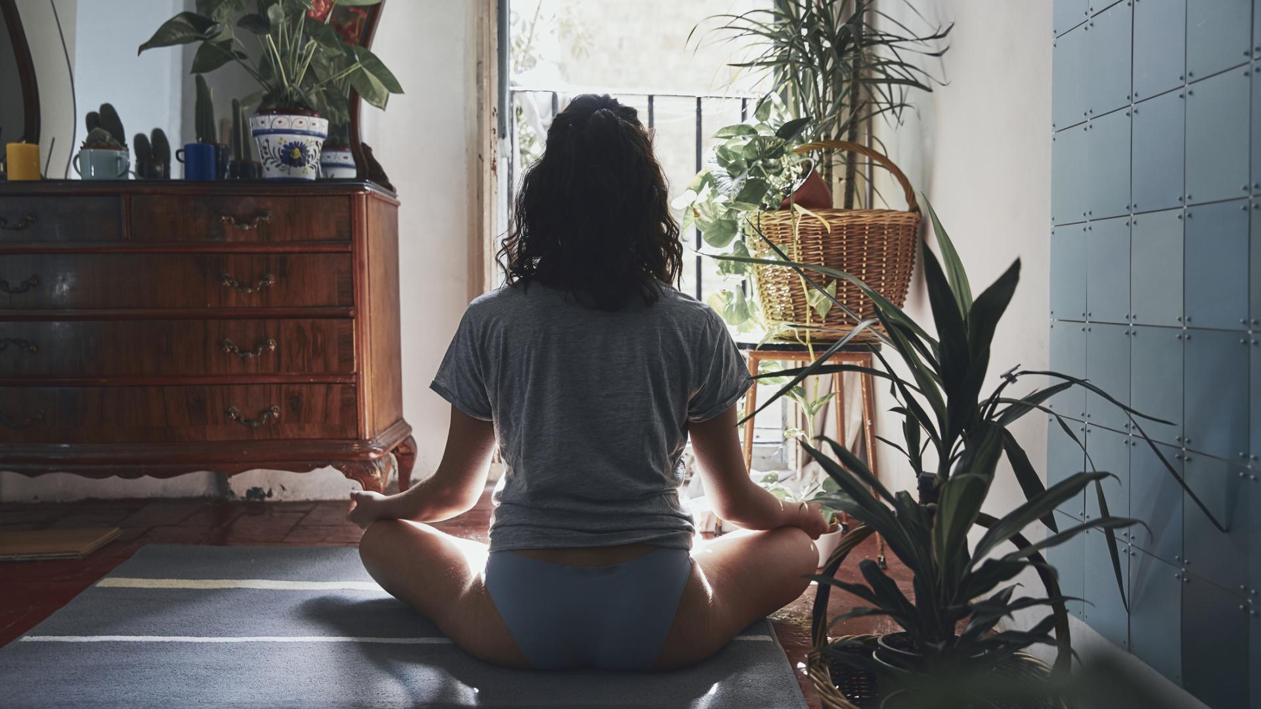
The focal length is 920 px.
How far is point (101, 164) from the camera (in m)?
2.549
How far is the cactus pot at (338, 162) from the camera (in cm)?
280.3
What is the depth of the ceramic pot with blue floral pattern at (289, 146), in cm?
251.6
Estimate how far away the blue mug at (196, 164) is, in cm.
257.0
